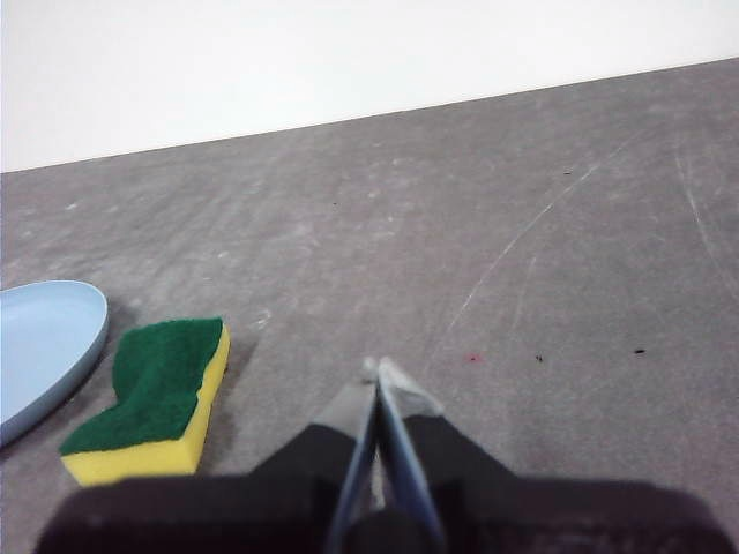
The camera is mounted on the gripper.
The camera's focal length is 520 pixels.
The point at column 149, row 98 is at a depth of 783 mm.
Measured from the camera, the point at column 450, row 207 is 471 mm away.
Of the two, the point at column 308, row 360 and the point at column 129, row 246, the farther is the point at column 129, row 246.
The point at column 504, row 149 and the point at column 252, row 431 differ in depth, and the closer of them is the point at column 252, row 431.
